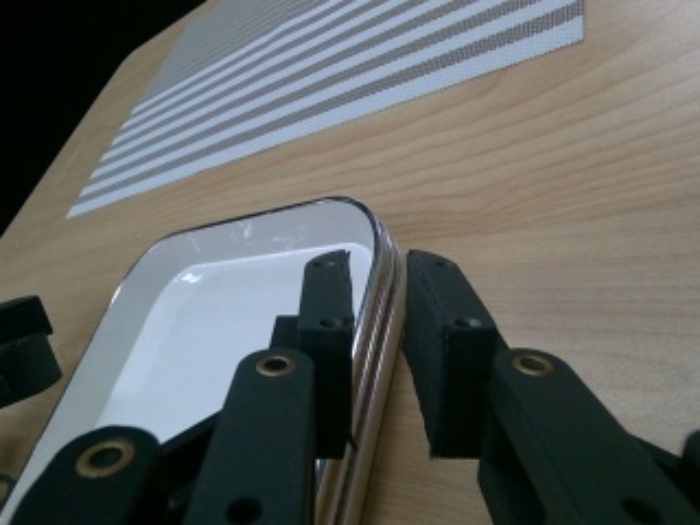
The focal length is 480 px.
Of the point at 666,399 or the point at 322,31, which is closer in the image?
the point at 666,399

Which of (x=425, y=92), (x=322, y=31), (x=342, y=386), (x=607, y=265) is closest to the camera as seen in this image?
(x=342, y=386)

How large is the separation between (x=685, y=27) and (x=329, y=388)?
175 millimetres

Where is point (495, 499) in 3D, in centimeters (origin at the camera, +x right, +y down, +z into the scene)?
(2.1, 3.5, 7.0)

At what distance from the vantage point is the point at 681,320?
0.384ft

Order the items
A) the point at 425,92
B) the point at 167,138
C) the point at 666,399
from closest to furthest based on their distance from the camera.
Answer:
the point at 666,399, the point at 425,92, the point at 167,138

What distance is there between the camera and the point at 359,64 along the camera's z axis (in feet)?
0.903

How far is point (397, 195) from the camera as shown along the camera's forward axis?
0.199 meters

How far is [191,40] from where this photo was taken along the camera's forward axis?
21.05 inches

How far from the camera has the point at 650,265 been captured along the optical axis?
0.128 m

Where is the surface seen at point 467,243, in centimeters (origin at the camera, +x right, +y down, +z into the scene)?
(4.0, -0.6, 16.5)

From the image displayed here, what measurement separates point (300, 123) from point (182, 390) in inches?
6.47

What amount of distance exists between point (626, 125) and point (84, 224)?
412 mm

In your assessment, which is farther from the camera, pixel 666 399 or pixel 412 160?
pixel 412 160

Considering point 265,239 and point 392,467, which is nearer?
point 392,467

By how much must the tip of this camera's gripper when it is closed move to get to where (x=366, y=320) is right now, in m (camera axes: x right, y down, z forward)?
(-0.002, 0.006, 0.011)

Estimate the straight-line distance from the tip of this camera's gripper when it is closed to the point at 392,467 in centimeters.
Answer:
5.5

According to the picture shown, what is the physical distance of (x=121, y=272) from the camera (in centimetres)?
31.3

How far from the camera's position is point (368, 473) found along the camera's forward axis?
132 mm

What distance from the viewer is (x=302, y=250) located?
0.196 meters

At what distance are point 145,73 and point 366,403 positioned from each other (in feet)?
1.947

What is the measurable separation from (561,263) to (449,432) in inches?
3.32

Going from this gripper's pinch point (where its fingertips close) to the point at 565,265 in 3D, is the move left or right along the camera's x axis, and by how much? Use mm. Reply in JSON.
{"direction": "right", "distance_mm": 57}

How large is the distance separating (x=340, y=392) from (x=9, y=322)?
0.745 feet

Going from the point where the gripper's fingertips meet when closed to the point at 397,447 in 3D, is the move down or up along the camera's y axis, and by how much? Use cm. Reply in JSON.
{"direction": "down", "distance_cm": 4.5}

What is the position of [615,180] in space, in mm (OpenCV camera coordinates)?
(81, -25, 147)

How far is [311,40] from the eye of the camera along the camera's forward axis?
13.18 inches
